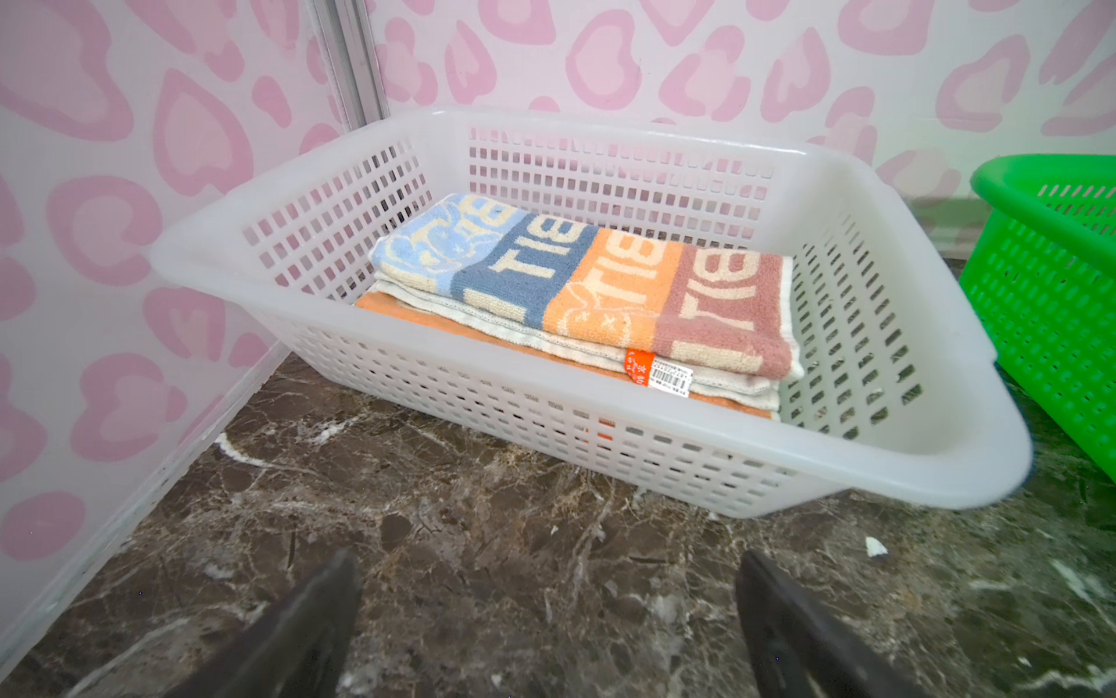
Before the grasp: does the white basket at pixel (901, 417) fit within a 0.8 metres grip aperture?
Yes

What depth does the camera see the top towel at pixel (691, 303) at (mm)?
243 millimetres

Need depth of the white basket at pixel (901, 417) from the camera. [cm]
14.1 centimetres

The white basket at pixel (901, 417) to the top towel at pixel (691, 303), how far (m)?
0.119 metres

